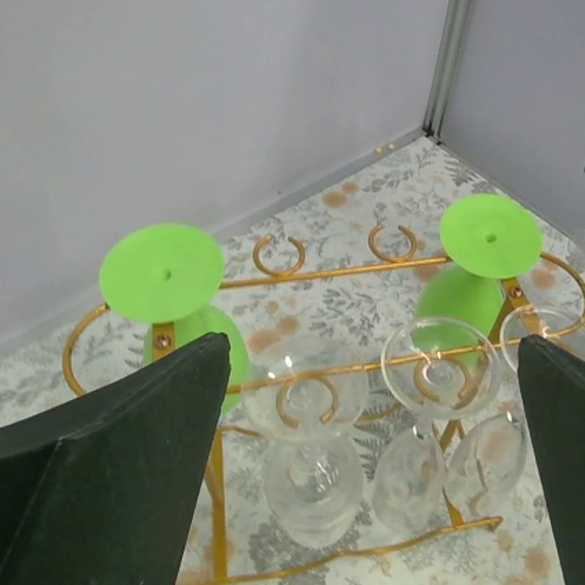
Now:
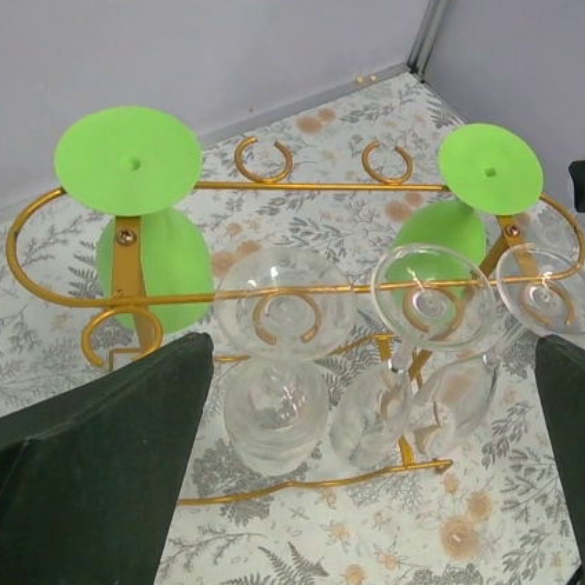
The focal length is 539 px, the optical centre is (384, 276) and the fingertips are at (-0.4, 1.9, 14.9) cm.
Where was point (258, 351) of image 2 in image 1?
[283, 435]
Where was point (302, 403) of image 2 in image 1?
[336, 475]
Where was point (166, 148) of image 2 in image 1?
[192, 256]
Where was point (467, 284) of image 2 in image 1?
[473, 350]
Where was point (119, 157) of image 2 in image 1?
[153, 270]
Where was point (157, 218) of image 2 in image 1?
[191, 317]
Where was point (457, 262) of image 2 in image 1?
[461, 331]
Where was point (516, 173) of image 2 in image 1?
[515, 235]
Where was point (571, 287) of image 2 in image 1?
[576, 342]
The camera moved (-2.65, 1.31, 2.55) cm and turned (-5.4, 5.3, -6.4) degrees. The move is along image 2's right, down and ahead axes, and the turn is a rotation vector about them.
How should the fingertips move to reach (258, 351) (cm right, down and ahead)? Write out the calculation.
Match in image 1: (283, 435)
Lens distortion: small
Without the rotation = (283, 435) rotated by (5.4, -5.3, 6.4) degrees = (219, 369)
Disparity in x = 219 - 258 = -39 px
Pixels from centre = 219 - 384 = -165 px
Depth = (focal length * move right - pixels from centre * move ahead) / disparity = (539 * (-2.65) - (-165) * 2.55) / (-39) = (-1428.35 - (-420.75)) / (-39) = -1007.6 / (-39) = 25.8 cm
Right of the camera = (x - centre x) * depth / focal length = (258 - 384) * 25.8 / 539 = -6.0 cm
Down from the camera = (y - centre y) * depth / focal length = (351 - 276) * 25.8 / 539 = 3.6 cm
From the fingertips = (right, down, depth) - fingertips = (-6.0, 3.6, 25.8) - (-0.4, 1.9, 14.9) = (-5.6, 1.7, 10.9) cm
Between the fingers? no
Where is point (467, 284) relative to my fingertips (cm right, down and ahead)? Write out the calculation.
Match in image 1: (473, 350)
Lens distortion: small
Without the rotation = (473, 350) rotated by (5.4, -5.3, 6.4) degrees = (416, 305)
Disparity in x = 416 - 467 = -51 px
Pixels from centre = 416 - 384 = 32 px
Depth = (focal length * move right - pixels from centre * move ahead) / disparity = (539 * (-2.65) - 32 * 2.55) / (-51) = (-1428.35 - 81.6) / (-51) = -1509.95 / (-51) = 29.6 cm
Right of the camera = (x - centre x) * depth / focal length = (467 - 384) * 29.6 / 539 = 4.6 cm
Down from the camera = (y - centre y) * depth / focal length = (284 - 276) * 29.6 / 539 = 0.4 cm
From the fingertips = (right, down, depth) - fingertips = (4.6, 0.4, 29.6) - (-0.4, 1.9, 14.9) = (5.0, -1.5, 14.7) cm
Between the fingers? no
